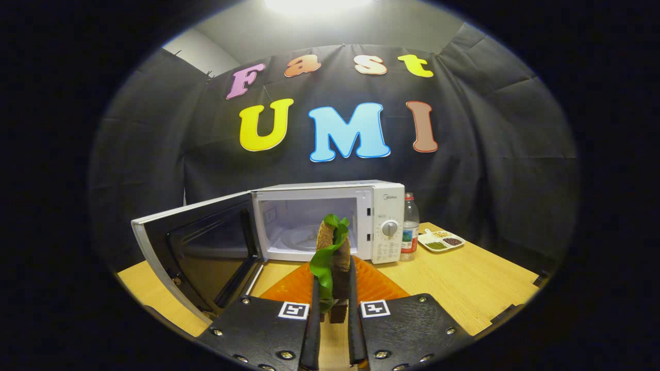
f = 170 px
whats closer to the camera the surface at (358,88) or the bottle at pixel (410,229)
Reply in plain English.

Out of the surface at (358,88) and the bottle at pixel (410,229), closest to the camera is the bottle at pixel (410,229).

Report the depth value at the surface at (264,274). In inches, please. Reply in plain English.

Along the camera's viewing axis, the surface at (264,274) is 14.8 in out.

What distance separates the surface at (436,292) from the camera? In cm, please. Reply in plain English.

Measured from the camera, the surface at (436,292) is 23.7 cm away.

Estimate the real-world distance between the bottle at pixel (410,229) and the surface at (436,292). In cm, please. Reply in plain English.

The bottle at pixel (410,229) and the surface at (436,292) are 20.1 cm apart.

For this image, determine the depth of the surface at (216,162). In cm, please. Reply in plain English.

The range from the camera to the surface at (216,162) is 73.2 cm.

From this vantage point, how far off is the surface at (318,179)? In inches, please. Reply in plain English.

The surface at (318,179) appears at a camera distance of 27.8 in.

